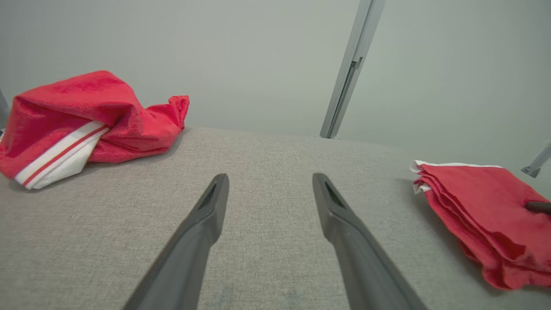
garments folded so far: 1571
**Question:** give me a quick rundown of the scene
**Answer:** Two red cloth items with white trim lie on a greyish surface, a bunched one on the left and a more neatly layered one on the right. Two dark gripper fingers reach in from the bottom, with nothing between them. Behind is a plain pale wall or panel with a metallic strip.

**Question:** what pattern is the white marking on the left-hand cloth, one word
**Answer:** stripes

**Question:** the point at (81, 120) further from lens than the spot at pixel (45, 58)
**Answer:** no

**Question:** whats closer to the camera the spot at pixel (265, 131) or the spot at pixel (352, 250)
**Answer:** the spot at pixel (352, 250)

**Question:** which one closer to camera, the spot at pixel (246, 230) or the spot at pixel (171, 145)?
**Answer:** the spot at pixel (246, 230)

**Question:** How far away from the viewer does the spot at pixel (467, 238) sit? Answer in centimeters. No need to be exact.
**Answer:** 20 centimetres

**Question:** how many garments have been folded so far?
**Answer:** 1571 garments

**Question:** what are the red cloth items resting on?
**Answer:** They're lying on a light grey, fabric-like surface.

